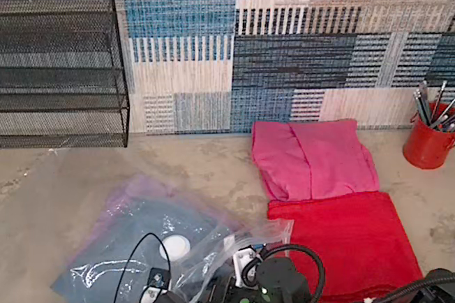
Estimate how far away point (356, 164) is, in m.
1.096
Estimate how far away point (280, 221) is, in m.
0.902
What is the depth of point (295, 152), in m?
1.114
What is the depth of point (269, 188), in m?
1.105
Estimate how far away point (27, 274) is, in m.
0.983
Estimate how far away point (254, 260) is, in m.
0.852
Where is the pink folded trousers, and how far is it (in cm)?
(300, 159), 110.6 cm
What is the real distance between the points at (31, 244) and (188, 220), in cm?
33.0
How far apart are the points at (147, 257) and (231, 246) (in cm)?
16.4
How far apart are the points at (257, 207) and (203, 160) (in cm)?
17.7
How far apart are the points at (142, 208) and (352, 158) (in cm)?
45.7
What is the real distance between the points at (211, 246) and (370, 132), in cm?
57.5
